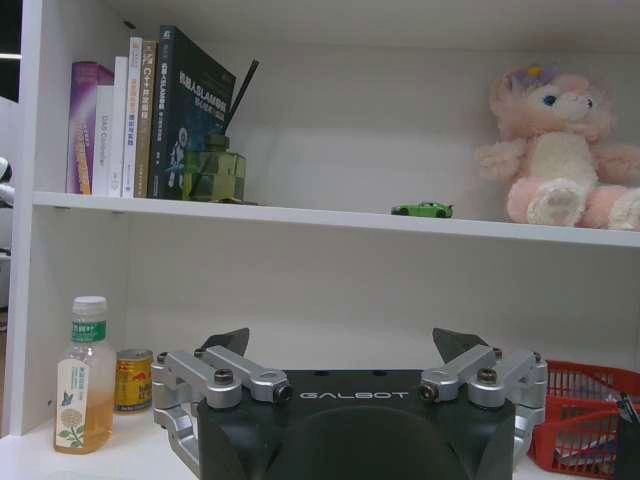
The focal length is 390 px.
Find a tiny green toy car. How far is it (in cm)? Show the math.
Location: (425, 209)
Opposite edges: (391, 210), (452, 210)
Size in the image = 452 - 391 = 61 px
Physical size ≈ 8.1 cm
Distance from the camera = focal length × physical size / size in the image = 390 × 8.1 / 61 = 51.8 cm
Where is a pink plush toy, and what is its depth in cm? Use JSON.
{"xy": [554, 117], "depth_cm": 58.8}
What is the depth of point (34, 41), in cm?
52.7
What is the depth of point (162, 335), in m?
0.773
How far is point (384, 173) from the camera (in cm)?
72.9
